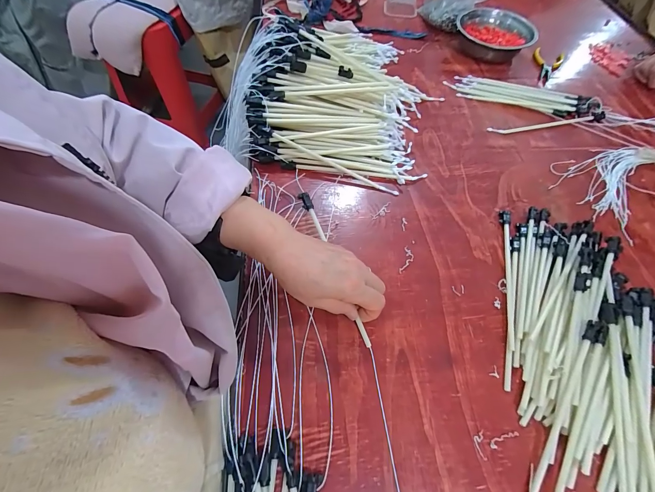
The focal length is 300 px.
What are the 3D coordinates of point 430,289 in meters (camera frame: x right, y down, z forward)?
(0.128, 0.054, 0.378)

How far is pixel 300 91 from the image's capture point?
468 millimetres

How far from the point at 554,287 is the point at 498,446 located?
19.2 centimetres

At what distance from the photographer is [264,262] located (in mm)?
299

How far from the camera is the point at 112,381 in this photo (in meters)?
0.16

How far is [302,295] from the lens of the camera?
0.997 feet

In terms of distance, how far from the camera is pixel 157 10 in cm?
103.9

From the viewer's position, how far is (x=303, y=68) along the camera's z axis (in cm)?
46.3

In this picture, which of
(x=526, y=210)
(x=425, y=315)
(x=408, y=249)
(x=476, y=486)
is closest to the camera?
(x=476, y=486)

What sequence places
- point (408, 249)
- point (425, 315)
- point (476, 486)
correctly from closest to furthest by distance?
point (476, 486) < point (425, 315) < point (408, 249)

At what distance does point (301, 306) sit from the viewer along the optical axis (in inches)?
14.06

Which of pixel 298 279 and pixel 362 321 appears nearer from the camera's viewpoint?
pixel 298 279

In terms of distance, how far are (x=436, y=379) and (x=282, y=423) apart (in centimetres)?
16.6

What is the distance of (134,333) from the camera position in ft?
0.55

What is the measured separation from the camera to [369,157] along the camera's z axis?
475mm

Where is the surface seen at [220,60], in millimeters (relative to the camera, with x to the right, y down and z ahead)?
(-409, -710, 1160)

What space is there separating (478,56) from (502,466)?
2.444 feet

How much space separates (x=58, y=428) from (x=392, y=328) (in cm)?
29.1

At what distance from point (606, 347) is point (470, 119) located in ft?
1.36

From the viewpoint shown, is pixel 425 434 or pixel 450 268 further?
pixel 450 268

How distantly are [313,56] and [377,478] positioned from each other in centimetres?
55.5

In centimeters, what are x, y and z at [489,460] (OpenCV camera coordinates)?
(15.4, 20.4, 28.8)
